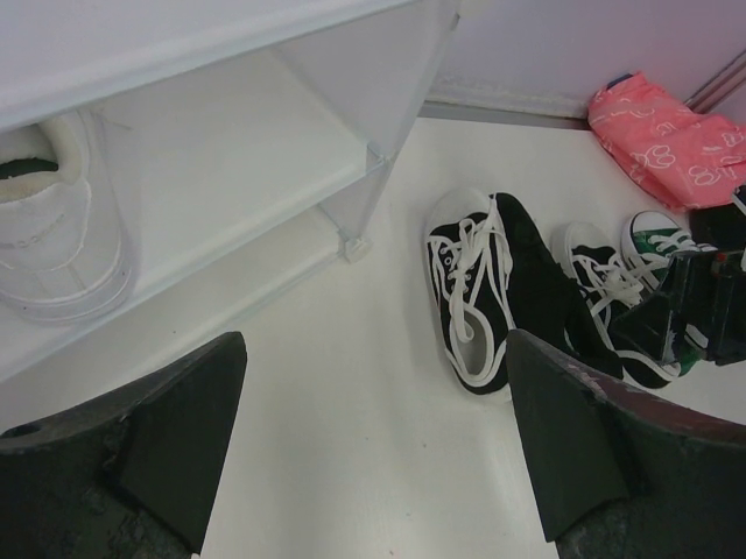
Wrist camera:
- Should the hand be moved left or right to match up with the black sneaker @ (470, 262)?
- Right
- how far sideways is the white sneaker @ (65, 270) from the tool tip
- Left: 6.3 inches
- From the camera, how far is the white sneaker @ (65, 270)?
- 9.1 inches
